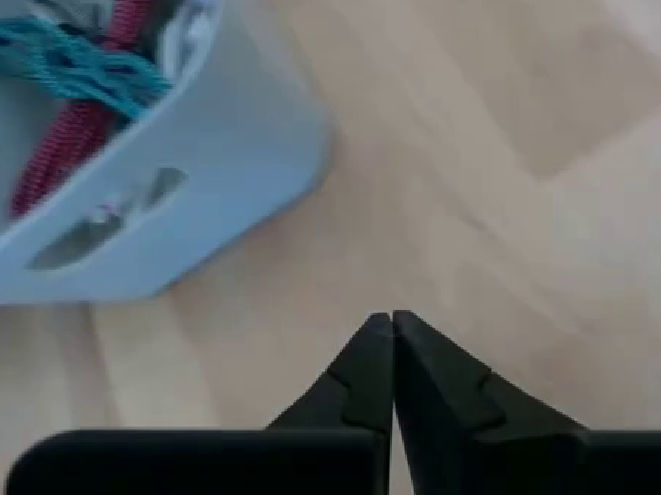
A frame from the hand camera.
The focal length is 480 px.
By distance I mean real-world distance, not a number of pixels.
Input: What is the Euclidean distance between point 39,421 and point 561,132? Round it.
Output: 25 centimetres
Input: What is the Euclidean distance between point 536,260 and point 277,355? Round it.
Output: 10 centimetres
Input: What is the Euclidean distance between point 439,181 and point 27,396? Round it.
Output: 22 centimetres
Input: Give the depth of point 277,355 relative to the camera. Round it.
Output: 18 centimetres
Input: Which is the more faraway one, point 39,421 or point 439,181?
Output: Point 39,421
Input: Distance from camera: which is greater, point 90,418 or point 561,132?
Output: Point 90,418
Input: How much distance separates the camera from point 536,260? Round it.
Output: 15 centimetres
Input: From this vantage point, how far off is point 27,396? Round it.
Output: 23 centimetres
